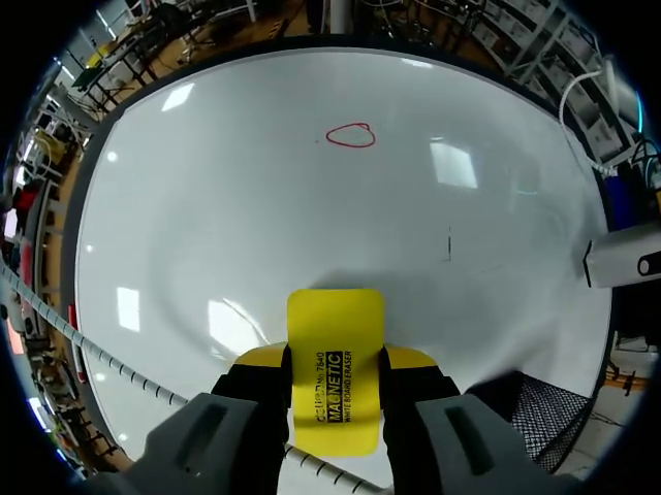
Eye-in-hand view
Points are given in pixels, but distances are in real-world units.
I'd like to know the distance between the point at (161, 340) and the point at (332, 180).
~7.5 inches.
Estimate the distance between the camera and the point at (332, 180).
~5.7 inches.
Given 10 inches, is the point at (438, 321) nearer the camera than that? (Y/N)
Y.
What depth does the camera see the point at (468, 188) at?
~5.8 inches.
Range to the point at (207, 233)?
~5.5 inches.
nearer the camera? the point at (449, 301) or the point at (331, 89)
The point at (449, 301).
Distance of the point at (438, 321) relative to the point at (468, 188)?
~4.2 inches.
